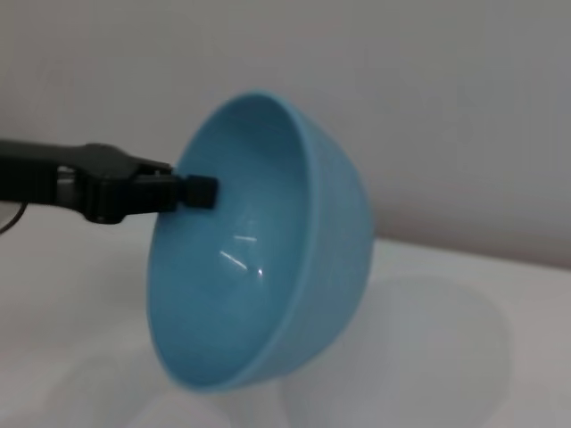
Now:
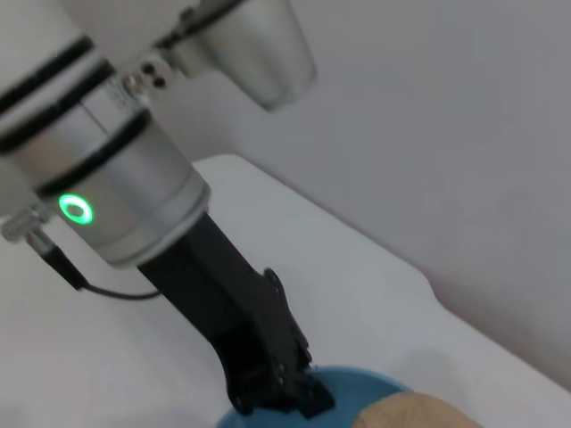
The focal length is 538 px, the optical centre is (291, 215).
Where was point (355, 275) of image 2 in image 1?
hidden
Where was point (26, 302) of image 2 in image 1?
out of view
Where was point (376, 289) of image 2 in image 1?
hidden
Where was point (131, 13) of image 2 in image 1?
out of view
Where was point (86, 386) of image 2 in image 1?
out of view
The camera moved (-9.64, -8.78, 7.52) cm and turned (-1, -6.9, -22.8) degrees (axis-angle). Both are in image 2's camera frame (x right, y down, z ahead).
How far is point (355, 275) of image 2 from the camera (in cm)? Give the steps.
Same point in image 1: hidden, so can't triangulate
Estimated depth ≈ 56.3 cm
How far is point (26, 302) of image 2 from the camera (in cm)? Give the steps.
Same point in image 1: out of view, so can't triangulate
Estimated depth ≈ 54.0 cm
